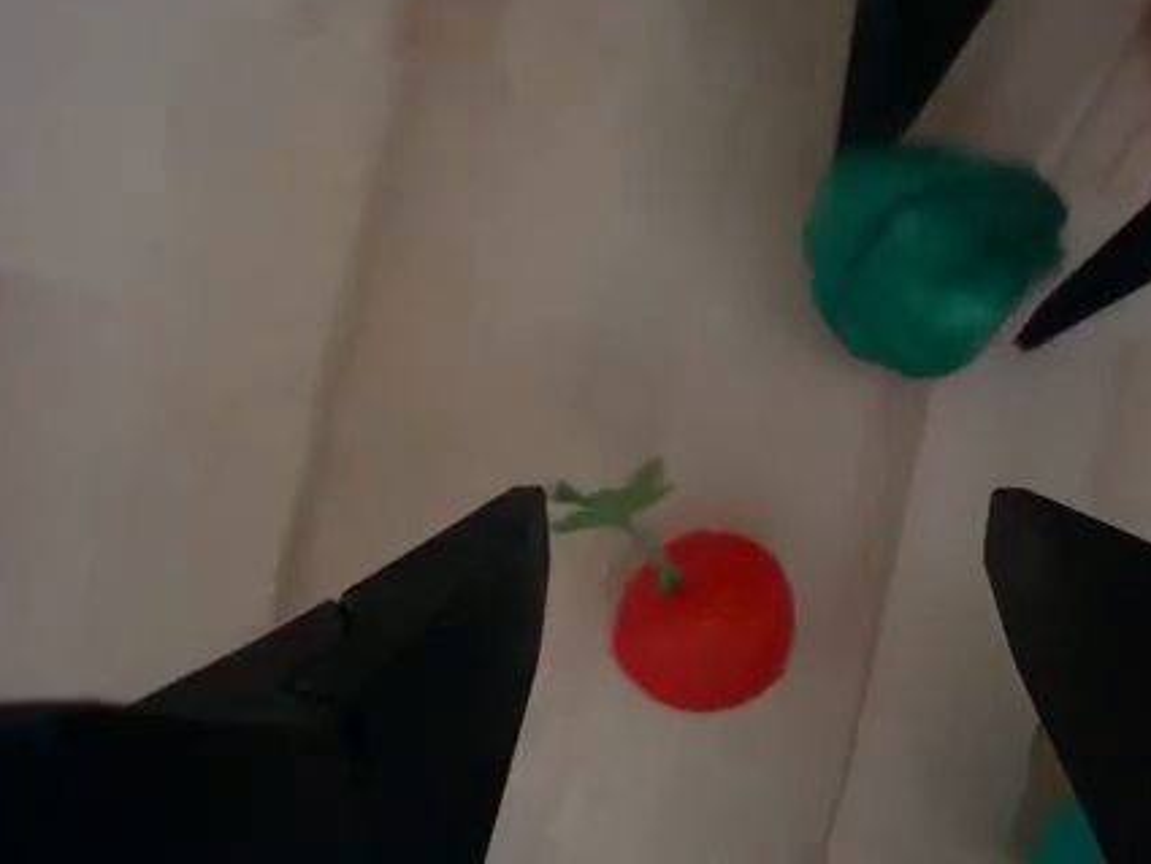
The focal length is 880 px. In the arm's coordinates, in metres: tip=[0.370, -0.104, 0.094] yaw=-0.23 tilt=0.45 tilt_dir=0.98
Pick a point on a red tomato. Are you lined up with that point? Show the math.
Red tomato: at (705, 616)
Going straight down, the gripper lands at: (666, 495)
Gap right in the image ≈ 0.004 m
Gap up in the image ≈ -0.023 m
Image right, in the arm's axes = (cos(yaw), sin(yaw)) = (cos(-0.23), sin(-0.23)) = (0.974, -0.228)
Image up, in the arm's axes = (-sin(yaw), cos(yaw)) = (0.228, 0.974)
Move = gap right × image right + gap up × image up = 0.004 × (0.974, -0.228) + (-0.023) × (0.228, 0.974) = (-0.001, -0.023) m
Goal = tip + move = (0.370, -0.104) + (-0.001, -0.023) = (0.369, -0.127) m
Distance to move = √((-0.001)² + (-0.023)²) = 0.023 m
Lined up (within 0.02 m)? 0.023 ≥ 0.02, so no
